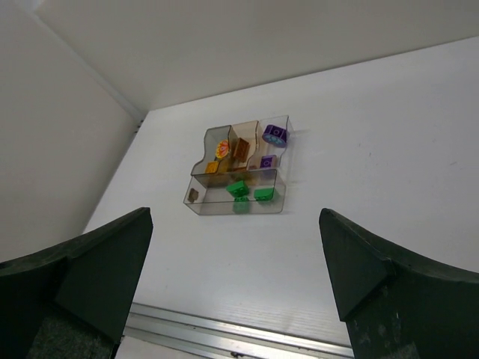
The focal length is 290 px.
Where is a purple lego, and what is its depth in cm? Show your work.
Location: (275, 134)
Edges: (264, 131), (287, 140)
Size in pixels = √((287 − 264)² + (140 − 131)²) = 25 px
Physical size ≈ 6.1 cm
Distance from the camera = focal length × physical size / size in pixels = 290 × 6.1 / 25 = 70.8 cm
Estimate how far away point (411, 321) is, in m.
0.067
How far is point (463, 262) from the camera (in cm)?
44.6
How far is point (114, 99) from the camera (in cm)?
111.5
